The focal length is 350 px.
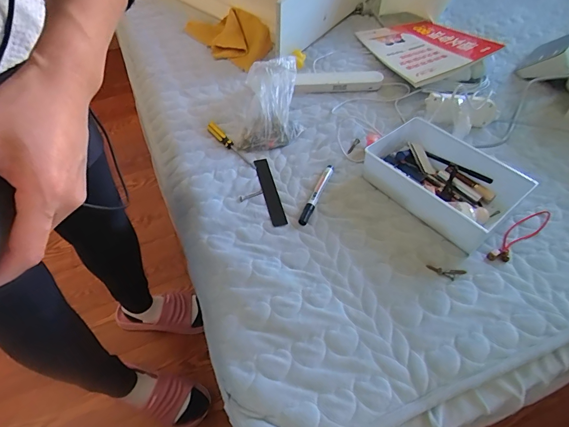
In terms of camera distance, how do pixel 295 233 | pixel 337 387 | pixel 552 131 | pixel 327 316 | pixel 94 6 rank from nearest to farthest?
1. pixel 94 6
2. pixel 337 387
3. pixel 327 316
4. pixel 295 233
5. pixel 552 131

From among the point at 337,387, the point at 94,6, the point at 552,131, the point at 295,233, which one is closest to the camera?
the point at 94,6

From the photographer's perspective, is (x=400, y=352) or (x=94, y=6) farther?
(x=400, y=352)

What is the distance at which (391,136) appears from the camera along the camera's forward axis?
0.596m

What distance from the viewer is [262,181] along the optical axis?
1.990ft

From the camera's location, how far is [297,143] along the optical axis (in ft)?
2.204

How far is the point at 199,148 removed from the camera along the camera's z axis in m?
0.646

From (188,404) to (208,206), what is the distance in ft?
1.591

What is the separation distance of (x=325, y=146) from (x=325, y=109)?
0.369 feet

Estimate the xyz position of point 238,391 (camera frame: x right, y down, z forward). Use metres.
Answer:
(-0.053, 0.206, 0.408)

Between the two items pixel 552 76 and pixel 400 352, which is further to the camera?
pixel 552 76

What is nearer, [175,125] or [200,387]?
[175,125]

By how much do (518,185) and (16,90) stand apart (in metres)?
0.613

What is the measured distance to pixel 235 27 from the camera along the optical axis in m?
0.831

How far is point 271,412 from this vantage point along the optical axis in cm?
38.6

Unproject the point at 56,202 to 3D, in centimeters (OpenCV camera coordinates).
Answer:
(-13.8, -0.6, 21.3)

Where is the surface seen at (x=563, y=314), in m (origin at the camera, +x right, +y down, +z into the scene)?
(0.361, 0.131, 0.456)

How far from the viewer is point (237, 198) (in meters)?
0.577

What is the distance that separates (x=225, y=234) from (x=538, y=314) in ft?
1.429

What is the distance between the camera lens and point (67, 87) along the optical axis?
0.223 m

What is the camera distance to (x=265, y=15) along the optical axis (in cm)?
90.9

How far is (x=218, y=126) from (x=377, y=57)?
0.427m

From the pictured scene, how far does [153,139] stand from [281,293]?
442 mm
